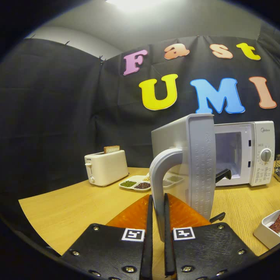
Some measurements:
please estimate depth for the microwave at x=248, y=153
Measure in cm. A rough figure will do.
27 centimetres.
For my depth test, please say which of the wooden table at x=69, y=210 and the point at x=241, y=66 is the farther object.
The more distant is the point at x=241, y=66.
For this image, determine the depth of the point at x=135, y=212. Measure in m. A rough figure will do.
Estimated at 0.10 metres.
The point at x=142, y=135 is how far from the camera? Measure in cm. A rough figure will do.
Roughly 91 centimetres.
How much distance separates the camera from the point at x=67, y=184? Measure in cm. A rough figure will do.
Approximately 79 centimetres.
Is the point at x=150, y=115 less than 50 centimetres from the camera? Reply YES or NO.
NO.
